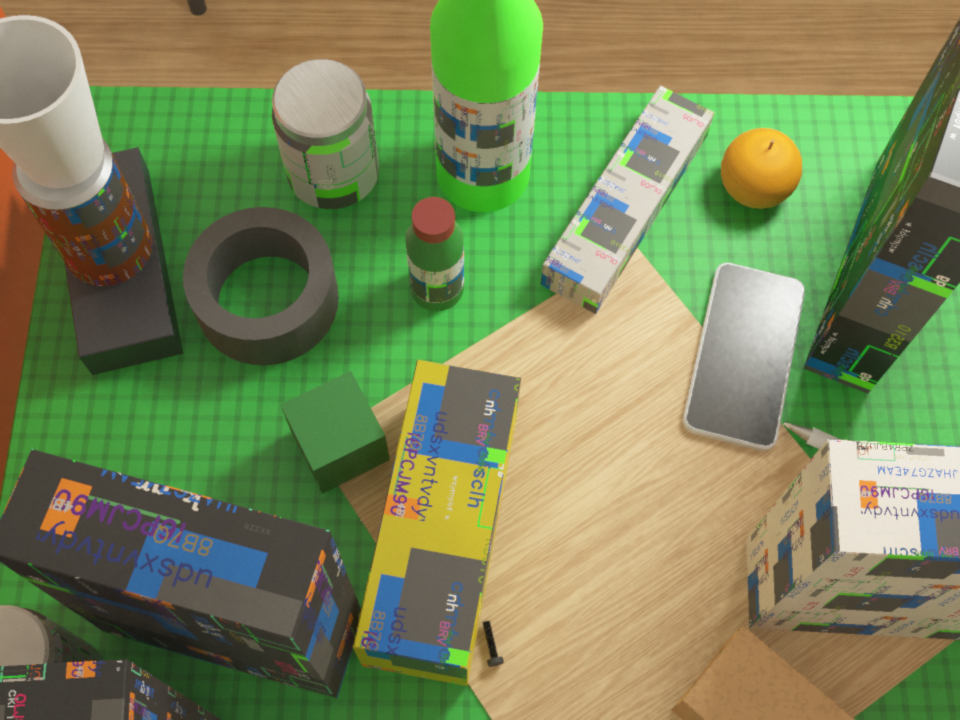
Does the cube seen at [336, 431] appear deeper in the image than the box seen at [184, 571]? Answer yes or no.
yes

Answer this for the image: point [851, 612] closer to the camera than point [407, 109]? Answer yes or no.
yes

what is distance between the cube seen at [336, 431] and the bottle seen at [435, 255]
0.143 metres

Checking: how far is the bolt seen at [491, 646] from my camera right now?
0.837 metres

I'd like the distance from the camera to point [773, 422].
0.902 metres

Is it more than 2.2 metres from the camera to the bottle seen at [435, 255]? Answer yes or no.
no

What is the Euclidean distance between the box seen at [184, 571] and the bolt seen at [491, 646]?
0.271 metres

